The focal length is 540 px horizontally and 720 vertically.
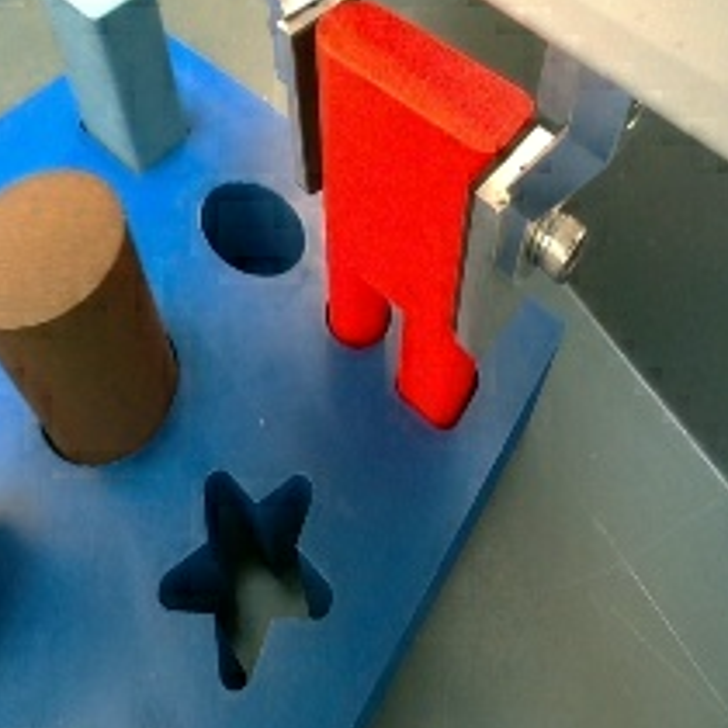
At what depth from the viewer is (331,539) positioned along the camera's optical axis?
0.504ft

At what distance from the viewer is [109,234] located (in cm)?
13.5

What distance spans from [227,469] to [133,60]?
0.386 feet

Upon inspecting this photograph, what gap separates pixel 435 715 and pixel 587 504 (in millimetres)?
85

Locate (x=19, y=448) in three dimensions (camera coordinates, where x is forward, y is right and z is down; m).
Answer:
(0.165, -0.104, 0.019)

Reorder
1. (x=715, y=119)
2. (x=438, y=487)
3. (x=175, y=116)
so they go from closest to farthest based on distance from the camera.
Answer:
1. (x=715, y=119)
2. (x=438, y=487)
3. (x=175, y=116)

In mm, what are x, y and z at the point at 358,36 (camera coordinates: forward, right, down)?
(121, -1, -56)

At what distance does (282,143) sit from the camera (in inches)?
8.88

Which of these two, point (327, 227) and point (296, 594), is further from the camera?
point (296, 594)

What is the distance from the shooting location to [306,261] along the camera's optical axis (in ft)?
0.647

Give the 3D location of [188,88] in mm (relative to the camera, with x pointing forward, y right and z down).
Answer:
(240, -79, -93)

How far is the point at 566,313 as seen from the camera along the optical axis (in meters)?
0.251

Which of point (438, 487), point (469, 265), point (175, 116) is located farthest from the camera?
point (175, 116)

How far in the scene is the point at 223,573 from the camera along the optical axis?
0.174 meters

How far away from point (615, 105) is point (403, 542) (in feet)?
0.332

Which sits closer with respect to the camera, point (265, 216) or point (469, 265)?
point (469, 265)

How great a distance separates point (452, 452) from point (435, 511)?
16 mm

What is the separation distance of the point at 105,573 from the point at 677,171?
227mm

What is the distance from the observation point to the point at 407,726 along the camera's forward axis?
17.8cm

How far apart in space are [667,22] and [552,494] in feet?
0.553

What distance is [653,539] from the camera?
0.205m

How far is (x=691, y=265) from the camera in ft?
0.694
